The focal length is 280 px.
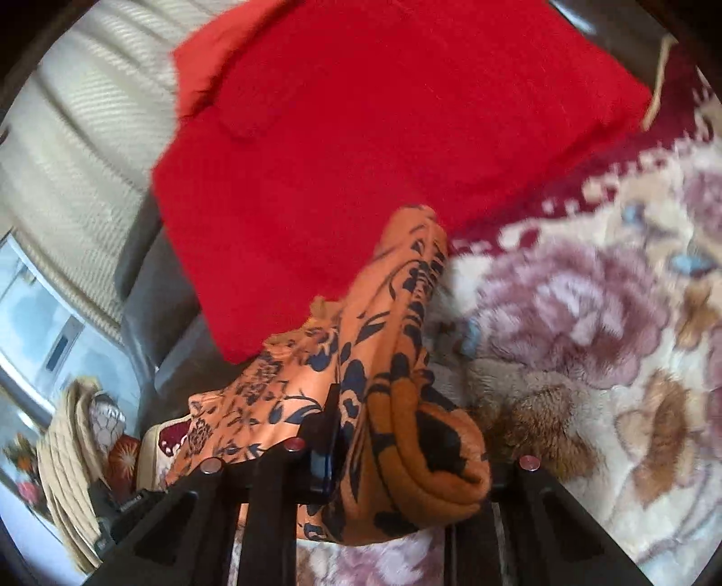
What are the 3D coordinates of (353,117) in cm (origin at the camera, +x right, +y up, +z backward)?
(-1.4, 24.6, -27.9)

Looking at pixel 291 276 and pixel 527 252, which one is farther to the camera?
pixel 291 276

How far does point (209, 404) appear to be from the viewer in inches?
14.10

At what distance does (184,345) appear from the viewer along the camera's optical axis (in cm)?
51.2

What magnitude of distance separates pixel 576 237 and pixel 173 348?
75.4cm

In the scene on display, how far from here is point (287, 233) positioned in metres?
0.36

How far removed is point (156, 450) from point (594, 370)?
925mm

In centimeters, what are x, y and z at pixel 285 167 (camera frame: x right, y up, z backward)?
(-10.9, 20.4, -33.1)

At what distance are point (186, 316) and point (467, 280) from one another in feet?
1.83

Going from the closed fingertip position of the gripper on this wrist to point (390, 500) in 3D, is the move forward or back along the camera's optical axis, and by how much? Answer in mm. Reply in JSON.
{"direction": "back", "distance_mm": 73}

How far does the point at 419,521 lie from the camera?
5.2 centimetres

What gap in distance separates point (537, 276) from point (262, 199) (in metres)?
0.36

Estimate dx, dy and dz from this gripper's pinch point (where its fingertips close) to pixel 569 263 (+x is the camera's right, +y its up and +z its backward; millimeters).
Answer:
(140, 72, -23)

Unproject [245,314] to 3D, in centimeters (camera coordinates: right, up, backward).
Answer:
(-19.0, 0.1, -41.2)

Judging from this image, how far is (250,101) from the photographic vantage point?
0.31 m

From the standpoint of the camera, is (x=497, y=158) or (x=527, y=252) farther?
(x=497, y=158)

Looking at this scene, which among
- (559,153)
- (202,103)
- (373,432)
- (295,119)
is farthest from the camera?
(202,103)

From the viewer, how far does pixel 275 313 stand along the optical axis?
0.40 meters

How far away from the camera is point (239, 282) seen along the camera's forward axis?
1.317 feet

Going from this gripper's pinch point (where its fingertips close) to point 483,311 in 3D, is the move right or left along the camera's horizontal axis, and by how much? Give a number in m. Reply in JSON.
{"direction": "right", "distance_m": 0.075}

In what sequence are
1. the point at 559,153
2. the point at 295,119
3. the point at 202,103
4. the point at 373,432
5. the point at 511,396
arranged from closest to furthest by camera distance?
the point at 373,432, the point at 511,396, the point at 559,153, the point at 295,119, the point at 202,103

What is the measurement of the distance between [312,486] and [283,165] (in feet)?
1.25

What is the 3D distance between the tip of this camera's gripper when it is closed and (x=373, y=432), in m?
0.06

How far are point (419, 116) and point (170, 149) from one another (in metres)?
0.50

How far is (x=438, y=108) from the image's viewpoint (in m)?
0.24

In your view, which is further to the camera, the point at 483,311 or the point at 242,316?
the point at 242,316

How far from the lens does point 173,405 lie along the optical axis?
61.9 centimetres
